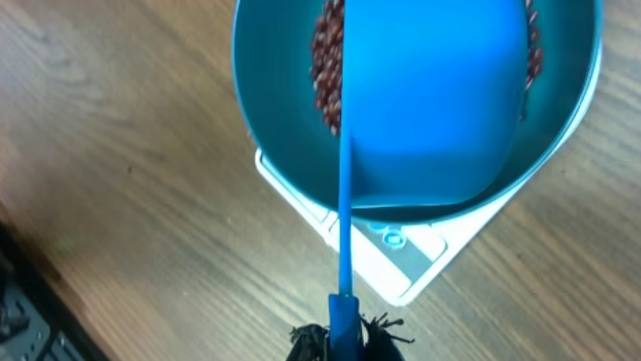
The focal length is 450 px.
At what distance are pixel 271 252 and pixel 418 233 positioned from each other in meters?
0.13

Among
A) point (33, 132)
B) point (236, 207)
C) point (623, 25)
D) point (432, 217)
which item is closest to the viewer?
point (432, 217)

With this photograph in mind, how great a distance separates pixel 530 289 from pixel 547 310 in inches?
0.62

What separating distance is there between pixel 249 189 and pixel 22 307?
0.28 meters

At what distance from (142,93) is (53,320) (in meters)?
0.24

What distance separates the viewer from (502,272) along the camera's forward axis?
278 mm

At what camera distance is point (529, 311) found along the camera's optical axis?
27.2 centimetres

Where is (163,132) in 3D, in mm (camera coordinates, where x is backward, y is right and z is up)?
(-399, -134, 41)

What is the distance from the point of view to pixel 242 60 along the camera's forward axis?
23.7 cm

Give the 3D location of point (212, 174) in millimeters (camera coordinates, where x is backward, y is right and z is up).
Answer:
(-378, -87, 5)

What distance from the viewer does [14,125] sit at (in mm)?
492

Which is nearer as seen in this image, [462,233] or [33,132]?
[462,233]

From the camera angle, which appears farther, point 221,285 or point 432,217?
point 221,285

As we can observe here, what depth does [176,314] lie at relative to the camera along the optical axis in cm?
40.9

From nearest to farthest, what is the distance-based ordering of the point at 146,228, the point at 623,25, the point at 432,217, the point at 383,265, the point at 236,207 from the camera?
the point at 432,217
the point at 623,25
the point at 383,265
the point at 236,207
the point at 146,228

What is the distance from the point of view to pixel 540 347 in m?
0.27

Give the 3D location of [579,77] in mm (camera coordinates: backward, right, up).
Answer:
(-167, 101, 40)

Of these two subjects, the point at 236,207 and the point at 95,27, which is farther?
the point at 95,27

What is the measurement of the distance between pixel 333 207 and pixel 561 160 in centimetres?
14.6

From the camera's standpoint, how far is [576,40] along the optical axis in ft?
0.58

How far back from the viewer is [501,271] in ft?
0.91

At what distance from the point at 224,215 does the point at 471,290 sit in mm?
203

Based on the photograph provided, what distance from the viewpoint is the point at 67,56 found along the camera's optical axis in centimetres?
44.7
